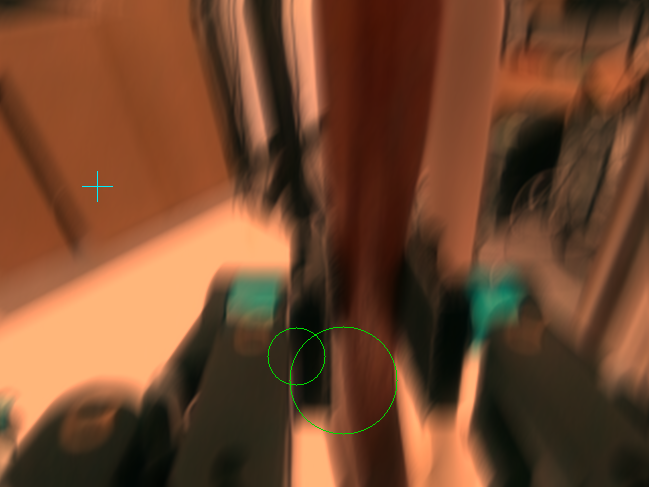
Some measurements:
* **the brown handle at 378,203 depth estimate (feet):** 0.3
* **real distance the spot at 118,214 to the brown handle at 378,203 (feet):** 6.6
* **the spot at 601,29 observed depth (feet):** 8.4
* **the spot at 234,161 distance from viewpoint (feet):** 7.5
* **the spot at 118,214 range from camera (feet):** 6.2
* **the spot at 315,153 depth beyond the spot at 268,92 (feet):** 3.5
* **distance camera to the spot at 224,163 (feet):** 7.1
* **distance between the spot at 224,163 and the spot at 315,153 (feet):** 1.8
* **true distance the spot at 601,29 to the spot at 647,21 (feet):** 0.8
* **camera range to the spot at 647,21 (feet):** 7.8
